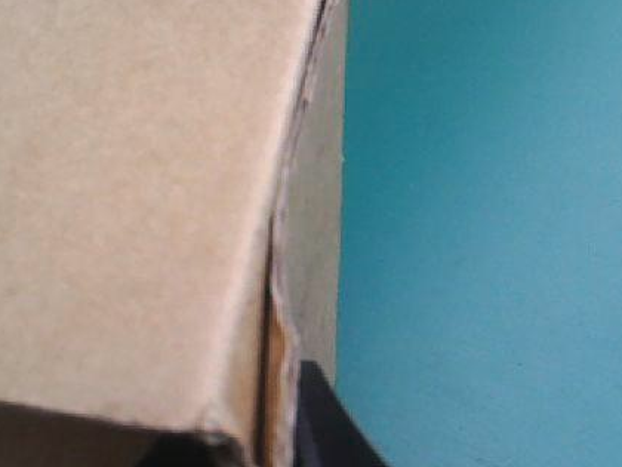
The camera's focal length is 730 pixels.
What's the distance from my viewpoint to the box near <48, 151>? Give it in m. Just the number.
0.104

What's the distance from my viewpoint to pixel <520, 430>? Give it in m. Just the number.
0.267

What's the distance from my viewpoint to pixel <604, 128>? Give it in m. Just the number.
0.334

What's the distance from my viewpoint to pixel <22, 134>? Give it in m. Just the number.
0.106

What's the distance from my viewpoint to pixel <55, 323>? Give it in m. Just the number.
0.089

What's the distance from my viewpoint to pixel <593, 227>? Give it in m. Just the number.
0.308

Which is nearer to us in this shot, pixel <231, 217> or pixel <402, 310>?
pixel <231, 217>

